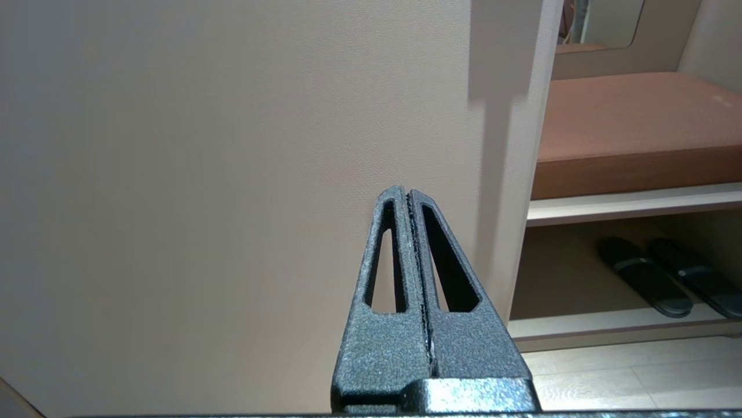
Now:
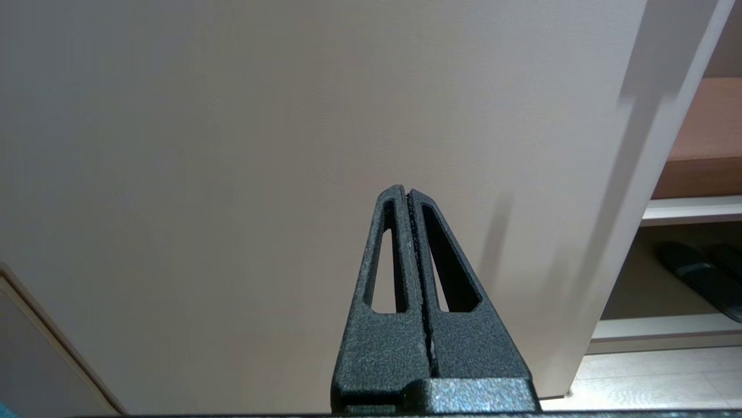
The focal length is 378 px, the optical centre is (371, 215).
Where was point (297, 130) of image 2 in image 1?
[150, 144]
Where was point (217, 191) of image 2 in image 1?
[86, 206]
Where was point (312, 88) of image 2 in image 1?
[155, 104]
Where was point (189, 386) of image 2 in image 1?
[107, 396]
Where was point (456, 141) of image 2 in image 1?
[312, 149]
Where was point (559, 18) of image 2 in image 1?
[385, 26]
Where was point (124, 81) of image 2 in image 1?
out of view
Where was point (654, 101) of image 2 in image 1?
[506, 103]
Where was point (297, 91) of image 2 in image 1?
[140, 107]
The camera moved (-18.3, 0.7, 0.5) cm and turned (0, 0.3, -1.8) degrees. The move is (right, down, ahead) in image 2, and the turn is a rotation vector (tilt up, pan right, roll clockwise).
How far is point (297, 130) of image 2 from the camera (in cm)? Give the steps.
Match in image 1: (150, 144)
Lens distortion: small
Corrected for the turn = (150, 144) rotated by (0, -0.3, 1.8) degrees = (150, 137)
Parallax in x = 150 - 297 = -147 px
Pixels from centre = 150 - 371 = -221 px
Depth = (focal length · move right - pixels from centre · move ahead) / parallax = (378 · (-18.3) - (-221) · 0.5) / (-147) = (-6917.4 - (-110.5)) / (-147) = -6806.9 / (-147) = 46.3 cm
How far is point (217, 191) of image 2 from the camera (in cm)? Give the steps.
Match in image 1: (86, 206)
Lens distortion: small
Corrected for the turn = (86, 206) rotated by (0, -0.3, 1.8) degrees = (83, 197)
Parallax in x = 83 - 217 = -134 px
Pixels from centre = 83 - 371 = -288 px
Depth = (focal length · move right - pixels from centre · move ahead) / parallax = (378 · (-18.3) - (-288) · 0.5) / (-134) = (-6917.4 - (-144)) / (-134) = -6773.4 / (-134) = 50.5 cm
